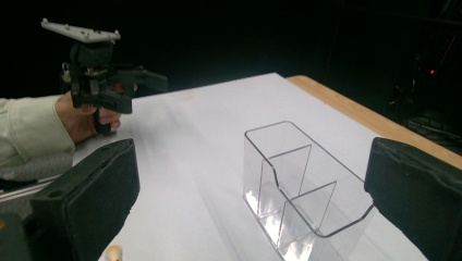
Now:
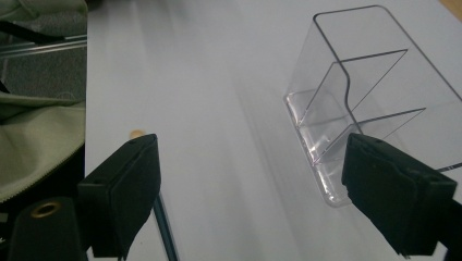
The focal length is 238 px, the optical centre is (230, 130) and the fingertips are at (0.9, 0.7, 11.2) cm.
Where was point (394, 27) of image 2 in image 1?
[298, 132]
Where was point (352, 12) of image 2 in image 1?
[270, 127]
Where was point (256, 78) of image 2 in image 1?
[217, 185]
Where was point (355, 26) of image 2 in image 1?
[275, 136]
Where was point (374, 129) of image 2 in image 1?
[312, 201]
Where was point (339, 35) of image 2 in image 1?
[266, 143]
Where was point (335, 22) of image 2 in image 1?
[259, 135]
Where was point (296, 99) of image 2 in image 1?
[251, 195]
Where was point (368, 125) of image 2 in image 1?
[301, 200]
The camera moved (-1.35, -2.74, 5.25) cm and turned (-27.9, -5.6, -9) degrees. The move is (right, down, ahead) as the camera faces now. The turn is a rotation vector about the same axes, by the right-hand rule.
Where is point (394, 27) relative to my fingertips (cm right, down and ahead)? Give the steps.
Match in image 1: (298, 132)
Lens distortion: small
With the camera's turn undone = (298, 132) rotated by (27.9, 5.6, 9) degrees = (343, 20)
Parallax in x = 343 − 394 = -51 px
Pixels from centre = 343 − 230 = 113 px
Depth = (focal length × move right − pixels from centre × move ahead) / parallax = (238 × (-1.35) − 113 × 5.25) / (-51) = (-321.3 − 593.25) / (-51) = -914.55 / (-51) = 17.9 cm
Right of the camera ≈ 12.5 cm
Down from the camera ≈ -7.8 cm
From the fingertips = (right, down, depth) − fingertips = (12.5, -7.8, 17.9) − (0.9, 0.7, 11.2) = (11.6, -8.5, 6.7) cm
Between the fingers? no
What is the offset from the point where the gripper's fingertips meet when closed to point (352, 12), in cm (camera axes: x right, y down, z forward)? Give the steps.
Match in image 1: (270, 127)
Lens distortion: small
With the camera's turn undone = (270, 127) rotated by (27.9, 5.6, 9) degrees = (312, 9)
Parallax in x = 312 − 352 = -40 px
Pixels from centre = 312 − 230 = 82 px
Depth = (focal length × move right − pixels from centre × move ahead) / parallax = (238 × (-1.35) − 82 × 5.25) / (-40) = (-321.3 − 430.5) / (-40) = -751.8 / (-40) = 18.8 cm
Right of the camera ≈ 9.8 cm
Down from the camera ≈ -9.5 cm
From the fingertips = (right, down, depth) − fingertips = (9.8, -9.5, 18.8) − (0.9, 0.7, 11.2) = (8.9, -10.2, 7.6) cm
Between the fingers? no
